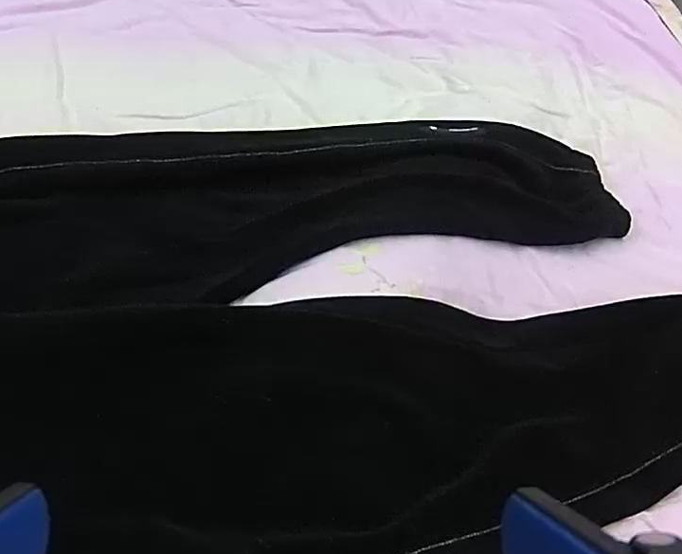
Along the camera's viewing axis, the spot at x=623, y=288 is 646 mm out.
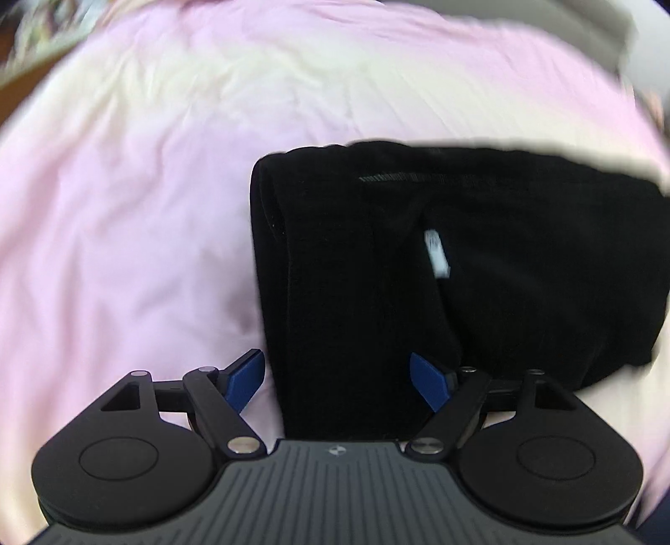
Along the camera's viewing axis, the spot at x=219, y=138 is 230 mm out.
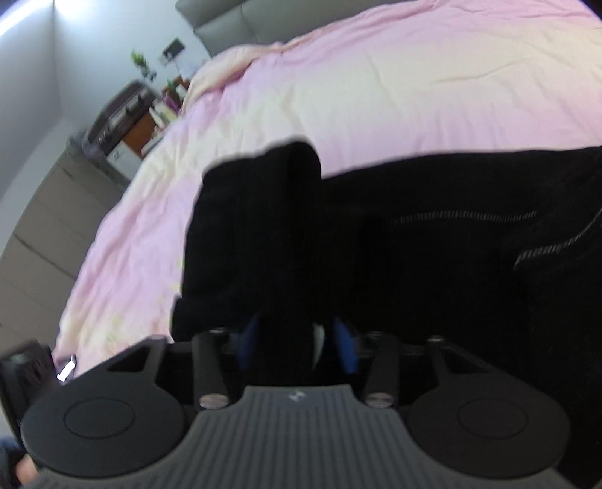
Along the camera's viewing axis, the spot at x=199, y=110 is 670 mm out.
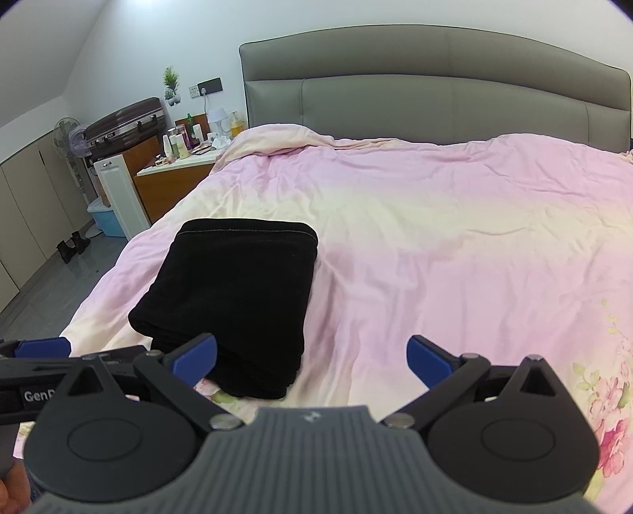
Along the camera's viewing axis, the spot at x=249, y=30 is 1067 mm out.
